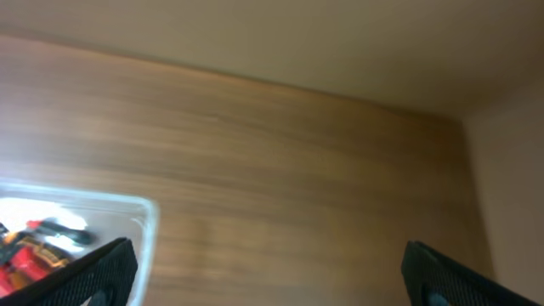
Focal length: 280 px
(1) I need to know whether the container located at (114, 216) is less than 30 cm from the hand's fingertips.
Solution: No.
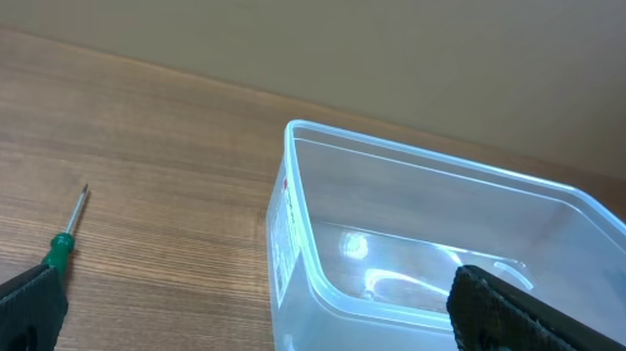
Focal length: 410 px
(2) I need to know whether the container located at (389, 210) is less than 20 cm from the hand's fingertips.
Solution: No.
